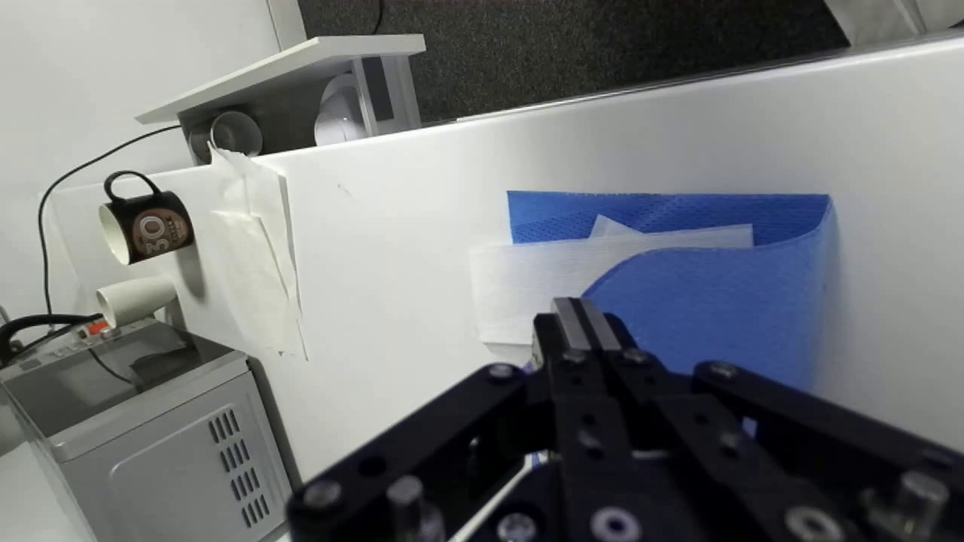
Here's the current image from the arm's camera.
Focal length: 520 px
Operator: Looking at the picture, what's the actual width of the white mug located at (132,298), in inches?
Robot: Best guess: 2.6 inches.
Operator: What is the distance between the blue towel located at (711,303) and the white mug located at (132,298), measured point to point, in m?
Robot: Straight line: 0.918 meters.
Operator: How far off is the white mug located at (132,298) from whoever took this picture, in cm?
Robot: 86.5 centimeters or so.
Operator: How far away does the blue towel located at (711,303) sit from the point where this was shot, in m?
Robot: I'd say 0.267 meters.
